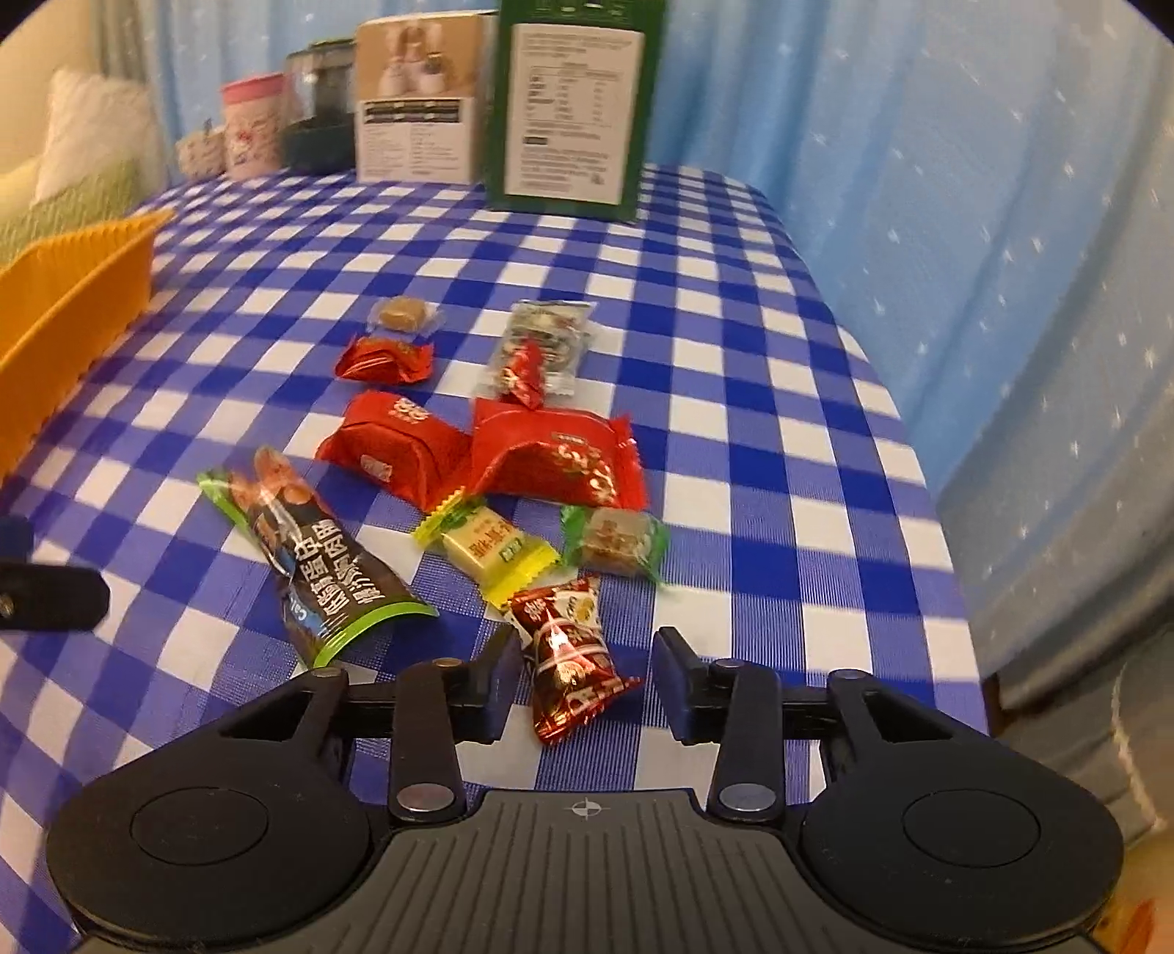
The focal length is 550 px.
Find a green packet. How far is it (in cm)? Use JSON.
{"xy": [601, 538], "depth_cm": 18.6}
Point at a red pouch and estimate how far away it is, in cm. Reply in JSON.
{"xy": [560, 455], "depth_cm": 19.3}
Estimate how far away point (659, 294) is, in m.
0.326
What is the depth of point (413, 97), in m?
0.396
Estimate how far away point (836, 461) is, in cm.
24.6
